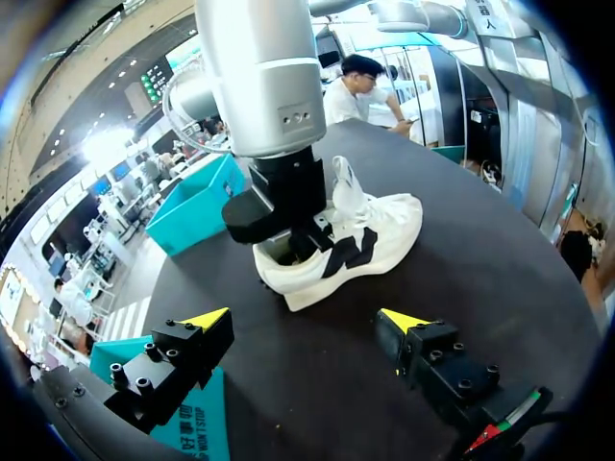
Distance of the point at (x=334, y=365) relative to the point at (x=401, y=143)?
A. 12.4 centimetres
B. 38.3 centimetres
C. 21.8 centimetres
D. 67.2 centimetres
Answer: D
So how much further back is the point at (x=381, y=170) than the point at (x=388, y=305), then?
A. 39.6 centimetres
B. 25.1 centimetres
Answer: B
Depth reading at the point at (x=341, y=144)?
A. 302.2 centimetres
B. 149.7 centimetres
C. 74.1 centimetres
D. 610.0 centimetres
Answer: C
How long would a straight line from the point at (x=437, y=88) to the point at (x=341, y=144) be?
A. 294.8 centimetres
B. 151.0 centimetres
Answer: B
